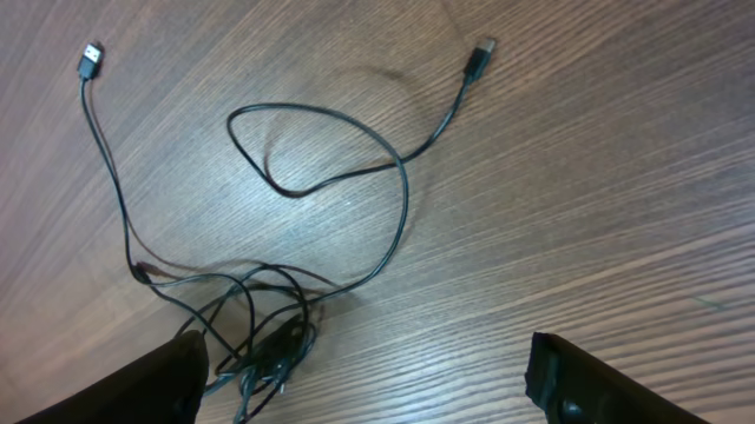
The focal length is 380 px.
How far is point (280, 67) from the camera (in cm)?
27.8
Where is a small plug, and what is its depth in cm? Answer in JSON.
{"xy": [484, 51], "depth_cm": 22.3}
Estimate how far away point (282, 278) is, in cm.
33.1
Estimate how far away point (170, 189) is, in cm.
35.4
